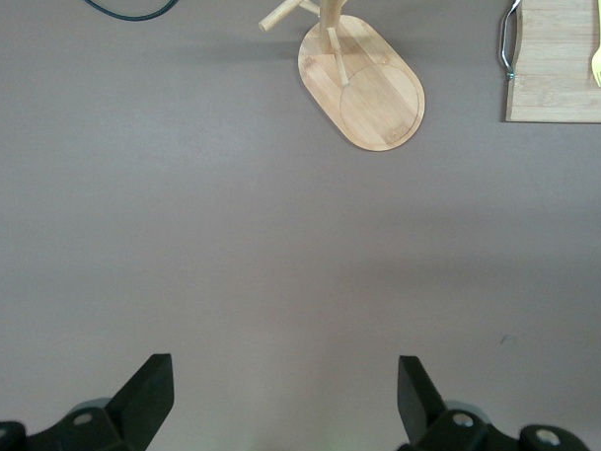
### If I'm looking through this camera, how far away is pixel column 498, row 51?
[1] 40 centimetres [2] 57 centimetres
2

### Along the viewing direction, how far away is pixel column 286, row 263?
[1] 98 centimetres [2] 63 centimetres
2

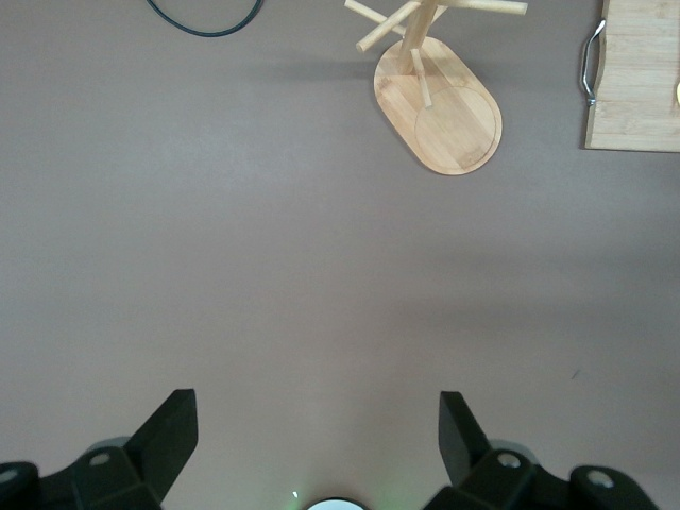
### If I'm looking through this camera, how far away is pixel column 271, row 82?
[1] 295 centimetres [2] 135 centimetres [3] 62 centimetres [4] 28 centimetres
3

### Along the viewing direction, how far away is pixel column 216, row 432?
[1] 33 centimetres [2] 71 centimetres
2

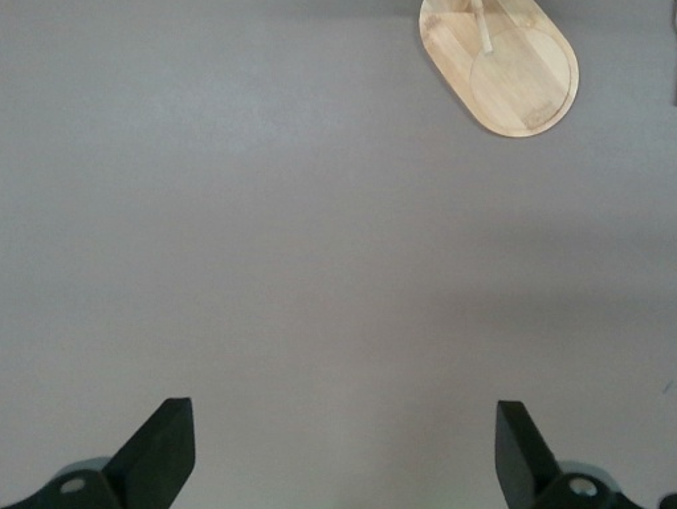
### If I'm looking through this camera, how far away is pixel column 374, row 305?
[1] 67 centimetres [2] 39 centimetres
1

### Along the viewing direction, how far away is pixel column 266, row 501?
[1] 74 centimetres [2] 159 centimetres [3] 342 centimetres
1

